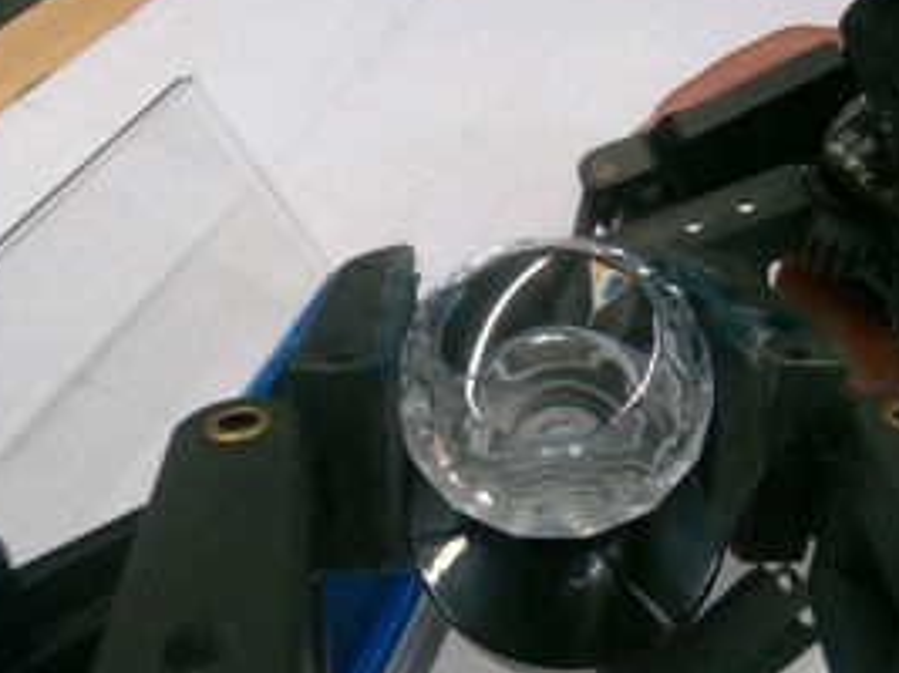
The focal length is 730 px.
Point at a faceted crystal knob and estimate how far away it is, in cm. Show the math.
Position in the image: (557, 395)
Opposite edges: (557, 243), (557, 536)
Apparent size = 536 - 243 = 293 px
True size ≈ 3.8 cm
Distance = focal length × true size / apparent size = 730 × 3.8 / 293 = 9.5 cm
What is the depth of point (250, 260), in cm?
29.8
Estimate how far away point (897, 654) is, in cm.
6.3
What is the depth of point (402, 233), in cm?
30.5
